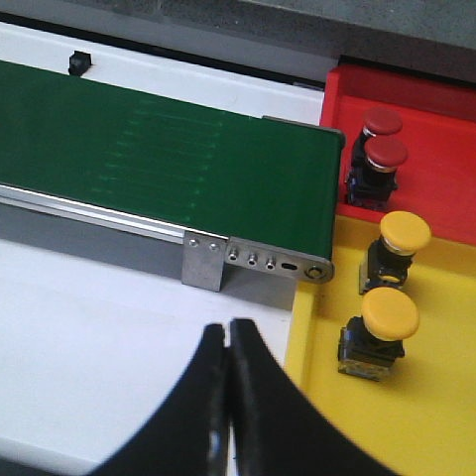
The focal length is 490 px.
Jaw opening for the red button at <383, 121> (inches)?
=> I'd put it at 1.3 inches.
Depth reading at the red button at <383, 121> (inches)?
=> Estimated at 17.9 inches.
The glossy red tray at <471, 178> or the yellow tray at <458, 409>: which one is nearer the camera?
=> the yellow tray
